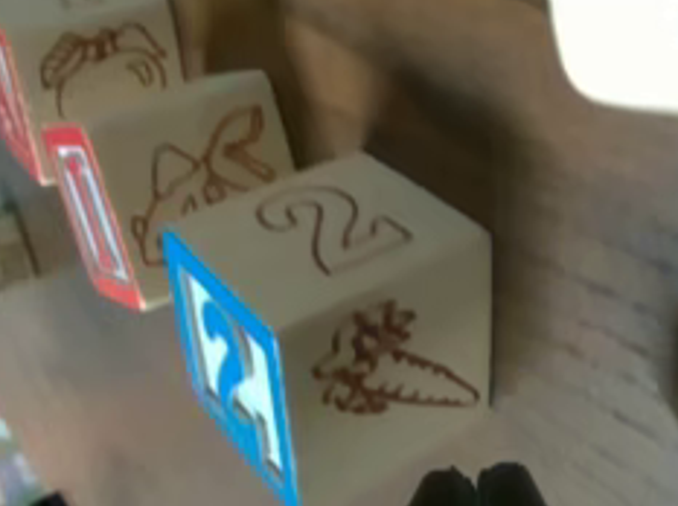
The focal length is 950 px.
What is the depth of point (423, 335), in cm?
11.3
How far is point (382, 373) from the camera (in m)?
0.11
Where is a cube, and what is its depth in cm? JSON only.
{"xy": [74, 36], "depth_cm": 16.2}
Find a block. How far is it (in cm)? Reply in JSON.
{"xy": [333, 268], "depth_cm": 10.8}
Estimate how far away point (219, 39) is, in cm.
15.8
